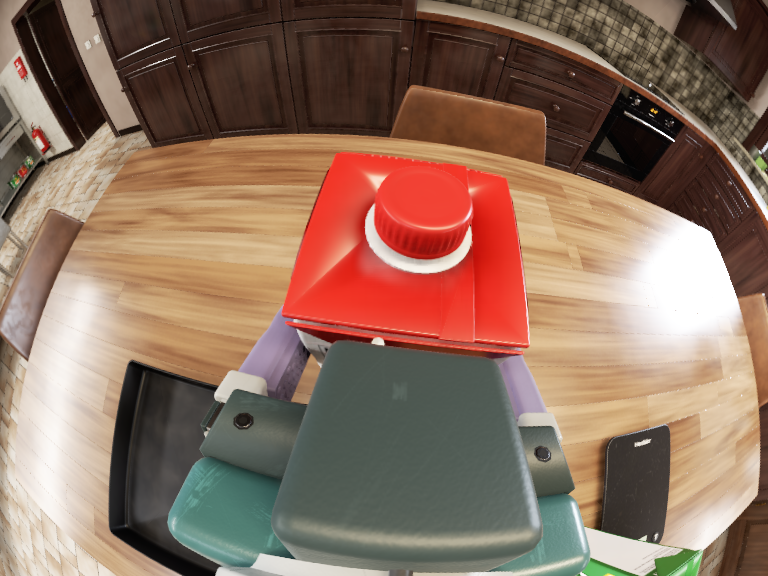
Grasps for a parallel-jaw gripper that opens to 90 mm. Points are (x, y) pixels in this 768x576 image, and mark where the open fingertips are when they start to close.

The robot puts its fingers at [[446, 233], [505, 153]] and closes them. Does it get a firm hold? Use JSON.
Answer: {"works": false, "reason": "finger_hits_object"}

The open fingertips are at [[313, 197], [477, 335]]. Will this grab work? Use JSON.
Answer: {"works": false, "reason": "slips"}

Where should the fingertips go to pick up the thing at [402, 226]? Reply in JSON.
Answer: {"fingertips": [[340, 206], [500, 244]]}

